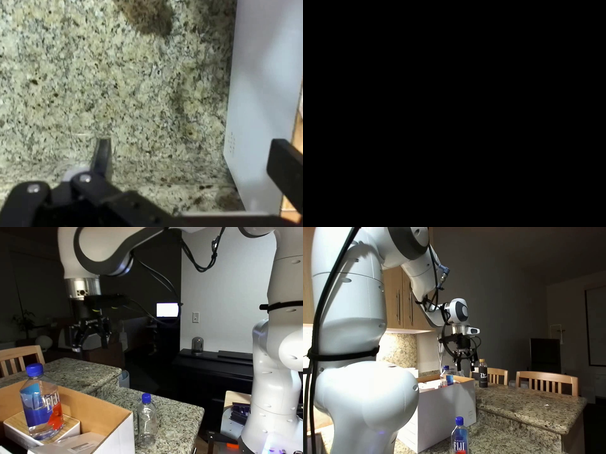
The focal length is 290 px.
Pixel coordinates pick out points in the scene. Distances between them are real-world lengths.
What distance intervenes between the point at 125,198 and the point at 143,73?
40.0 cm

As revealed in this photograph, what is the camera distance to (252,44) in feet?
1.18

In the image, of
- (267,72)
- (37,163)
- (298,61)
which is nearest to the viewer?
(298,61)

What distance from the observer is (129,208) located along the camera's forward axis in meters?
0.09

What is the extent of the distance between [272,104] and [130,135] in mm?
287

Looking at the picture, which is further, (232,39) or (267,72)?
(232,39)

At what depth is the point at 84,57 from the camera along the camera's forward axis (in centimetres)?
47.5

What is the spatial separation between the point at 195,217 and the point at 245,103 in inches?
12.45

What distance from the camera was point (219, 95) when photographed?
494 millimetres

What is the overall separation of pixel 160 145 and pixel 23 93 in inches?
10.18

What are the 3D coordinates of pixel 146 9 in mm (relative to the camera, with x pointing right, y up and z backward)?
(-8, 158, -449)

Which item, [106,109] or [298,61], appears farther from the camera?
[106,109]

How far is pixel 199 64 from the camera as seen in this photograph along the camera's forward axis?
1.564ft

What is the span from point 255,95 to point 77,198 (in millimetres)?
279

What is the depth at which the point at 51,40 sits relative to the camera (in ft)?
1.53

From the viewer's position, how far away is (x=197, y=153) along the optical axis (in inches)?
20.95

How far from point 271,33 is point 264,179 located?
5.78 inches

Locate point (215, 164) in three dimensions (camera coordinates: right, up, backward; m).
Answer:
(0.113, -0.090, -0.520)

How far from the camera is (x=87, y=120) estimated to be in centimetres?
51.3

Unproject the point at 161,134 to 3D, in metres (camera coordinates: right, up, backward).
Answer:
(0.018, -0.037, -0.520)

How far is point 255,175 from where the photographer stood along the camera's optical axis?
1.108ft

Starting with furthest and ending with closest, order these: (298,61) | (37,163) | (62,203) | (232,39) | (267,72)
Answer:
(37,163) > (232,39) > (267,72) > (298,61) > (62,203)

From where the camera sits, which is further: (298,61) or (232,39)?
(232,39)
